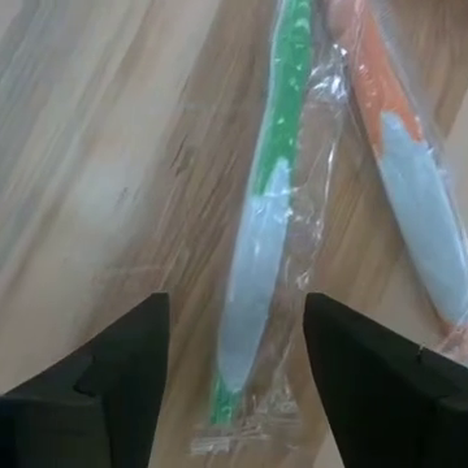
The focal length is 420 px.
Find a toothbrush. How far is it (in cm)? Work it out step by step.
Position in the image: (264, 219)
Endpoints: (243, 209), (287, 216)
Size in the image = sqrt((287 - 243)^2 + (216 - 209)^2) = 45 px
Actual size ≈ 1.2 cm
Distance from the camera = focal length * actual size / size in the image = 420 * 1.2 / 45 = 11.2 cm
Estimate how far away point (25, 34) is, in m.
0.119
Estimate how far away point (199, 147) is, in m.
0.119
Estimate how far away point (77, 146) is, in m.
0.117
